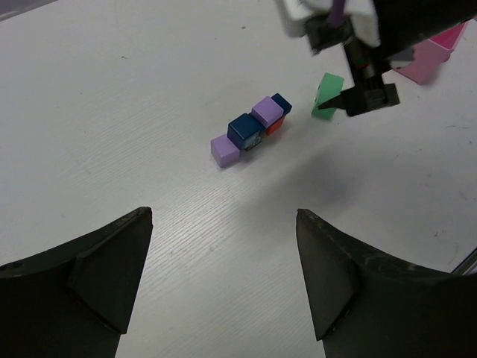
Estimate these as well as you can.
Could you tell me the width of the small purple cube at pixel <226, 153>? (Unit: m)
0.031 m
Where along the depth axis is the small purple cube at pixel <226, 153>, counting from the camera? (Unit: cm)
37.7 cm
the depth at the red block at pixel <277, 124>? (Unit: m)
0.406 m
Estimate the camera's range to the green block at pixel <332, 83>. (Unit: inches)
16.9 in
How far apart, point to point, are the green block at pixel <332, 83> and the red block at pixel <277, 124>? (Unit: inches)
4.3 in
